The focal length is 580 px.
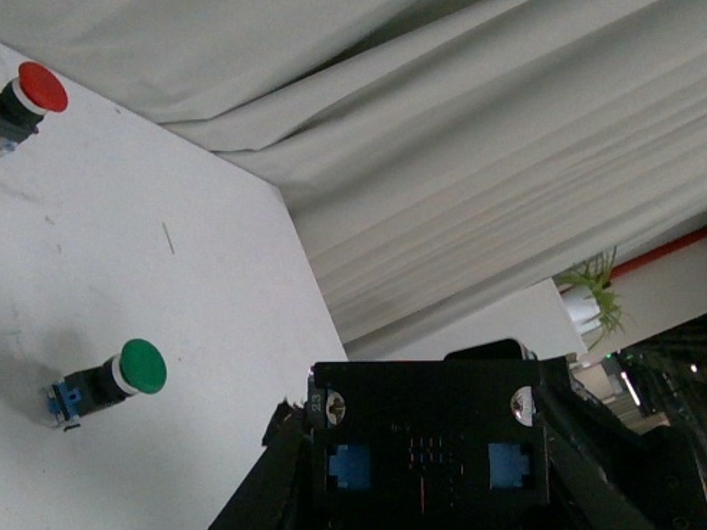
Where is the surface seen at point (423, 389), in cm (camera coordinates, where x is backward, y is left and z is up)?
(-8.3, -1.0, -1.8)

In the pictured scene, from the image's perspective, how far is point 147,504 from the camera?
1.330 ft

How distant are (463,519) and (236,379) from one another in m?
0.546

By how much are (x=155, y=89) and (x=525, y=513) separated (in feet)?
2.003

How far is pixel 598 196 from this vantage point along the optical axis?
1373 millimetres

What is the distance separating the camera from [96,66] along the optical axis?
544 millimetres

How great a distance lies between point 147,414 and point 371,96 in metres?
0.486

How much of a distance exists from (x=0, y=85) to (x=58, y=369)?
244 millimetres

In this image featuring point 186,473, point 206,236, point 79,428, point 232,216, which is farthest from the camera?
point 232,216

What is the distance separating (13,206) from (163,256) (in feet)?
0.542

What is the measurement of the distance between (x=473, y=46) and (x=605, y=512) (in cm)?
70.1

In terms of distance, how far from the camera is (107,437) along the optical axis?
1.316 ft

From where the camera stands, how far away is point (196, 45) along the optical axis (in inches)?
21.73

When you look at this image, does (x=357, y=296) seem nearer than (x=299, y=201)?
No

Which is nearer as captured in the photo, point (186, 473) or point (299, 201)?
point (186, 473)

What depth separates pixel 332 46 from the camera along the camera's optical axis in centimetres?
62.1

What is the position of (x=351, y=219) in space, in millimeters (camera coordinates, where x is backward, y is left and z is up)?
(-981, 3, 77)

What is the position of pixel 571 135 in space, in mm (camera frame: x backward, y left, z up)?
(-970, -367, 217)

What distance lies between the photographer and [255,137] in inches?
29.28

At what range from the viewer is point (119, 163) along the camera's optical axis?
0.576 metres

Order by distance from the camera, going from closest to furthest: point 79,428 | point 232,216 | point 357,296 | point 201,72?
point 79,428
point 201,72
point 232,216
point 357,296

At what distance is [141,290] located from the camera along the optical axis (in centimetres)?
51.7
